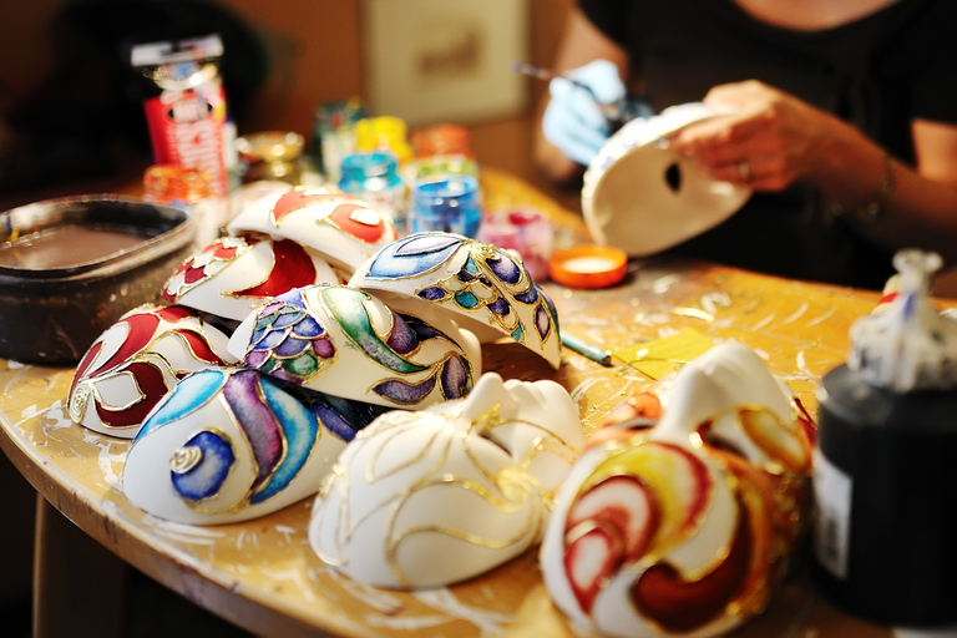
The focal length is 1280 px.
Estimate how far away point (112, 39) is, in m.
1.720
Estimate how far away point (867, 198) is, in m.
1.262
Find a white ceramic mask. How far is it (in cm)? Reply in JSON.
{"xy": [446, 485], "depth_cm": 80.7}
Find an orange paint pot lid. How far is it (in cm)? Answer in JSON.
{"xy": [588, 266], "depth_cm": 120.3}
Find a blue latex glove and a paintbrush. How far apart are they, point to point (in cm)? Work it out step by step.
Blue latex glove: pixel (582, 110), depth ≈ 130.4 cm
Paintbrush: pixel (551, 75), depth ≈ 128.2 cm
Gap in the image plane ≈ 4.5 cm
Depth gap = 130.4 − 128.2 = 2.2 cm
Distance = √(gap in the image plane² + depth gap²) = √(4.5² + 2.2²) = 5.0 cm
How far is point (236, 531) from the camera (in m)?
0.861
